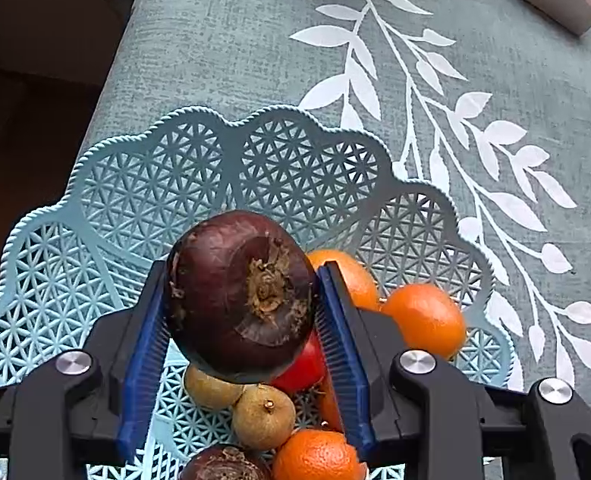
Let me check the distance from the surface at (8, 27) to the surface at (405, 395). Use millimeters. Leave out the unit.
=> 1005
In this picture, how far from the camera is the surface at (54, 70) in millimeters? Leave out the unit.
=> 887
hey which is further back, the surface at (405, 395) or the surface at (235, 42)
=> surface at (235, 42)
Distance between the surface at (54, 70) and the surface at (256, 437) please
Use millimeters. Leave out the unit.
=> 985
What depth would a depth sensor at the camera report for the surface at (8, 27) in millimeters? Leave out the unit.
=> 748
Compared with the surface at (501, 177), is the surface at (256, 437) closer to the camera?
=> yes
